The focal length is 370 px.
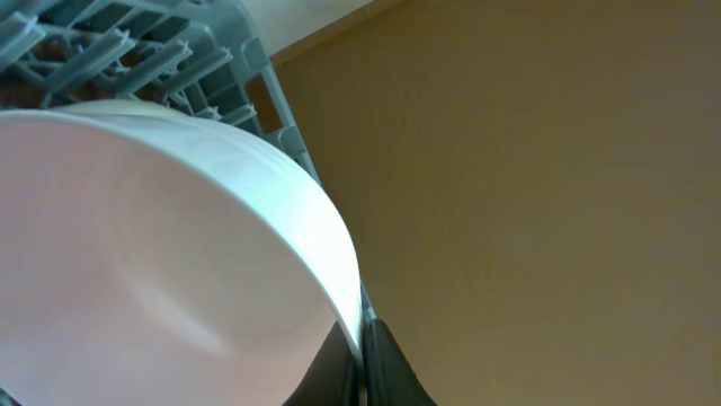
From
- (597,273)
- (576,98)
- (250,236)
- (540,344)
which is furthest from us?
(540,344)

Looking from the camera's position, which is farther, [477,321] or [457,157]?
[477,321]

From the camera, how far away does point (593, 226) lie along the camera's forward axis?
53.7cm

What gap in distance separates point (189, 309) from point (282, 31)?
47.1 cm

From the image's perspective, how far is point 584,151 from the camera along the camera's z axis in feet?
1.703

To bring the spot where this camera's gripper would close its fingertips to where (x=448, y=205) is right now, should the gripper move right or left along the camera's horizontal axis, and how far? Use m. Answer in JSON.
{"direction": "right", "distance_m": 0.147}

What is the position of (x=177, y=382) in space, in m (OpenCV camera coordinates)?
(-0.069, 0.069, 0.139)

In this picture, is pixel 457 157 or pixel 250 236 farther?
pixel 457 157

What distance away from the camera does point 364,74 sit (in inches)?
22.63

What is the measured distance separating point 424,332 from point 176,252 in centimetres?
57.8

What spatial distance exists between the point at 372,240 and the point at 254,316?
492 millimetres

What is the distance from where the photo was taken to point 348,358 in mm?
71

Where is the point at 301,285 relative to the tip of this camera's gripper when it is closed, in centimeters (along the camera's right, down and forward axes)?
(-2.0, -0.4, 3.8)

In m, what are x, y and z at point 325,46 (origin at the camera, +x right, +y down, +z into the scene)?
(-0.051, -0.248, 0.582)

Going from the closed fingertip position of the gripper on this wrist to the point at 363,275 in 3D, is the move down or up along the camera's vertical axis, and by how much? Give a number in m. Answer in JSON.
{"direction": "down", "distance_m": 0.096}

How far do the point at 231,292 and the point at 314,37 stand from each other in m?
0.520

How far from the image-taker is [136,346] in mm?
140

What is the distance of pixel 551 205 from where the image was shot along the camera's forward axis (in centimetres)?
54.6

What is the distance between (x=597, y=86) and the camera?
49.7 cm

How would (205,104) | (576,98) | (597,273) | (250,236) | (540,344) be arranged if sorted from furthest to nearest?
(540,344)
(597,273)
(576,98)
(205,104)
(250,236)

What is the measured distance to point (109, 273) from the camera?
14.0 centimetres

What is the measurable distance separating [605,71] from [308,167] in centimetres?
42.6

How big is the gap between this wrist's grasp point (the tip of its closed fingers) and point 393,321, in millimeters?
592

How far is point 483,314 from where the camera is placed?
0.609 metres

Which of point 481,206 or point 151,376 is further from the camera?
point 481,206

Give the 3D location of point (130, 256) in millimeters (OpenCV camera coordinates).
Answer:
(-89, 21, 142)
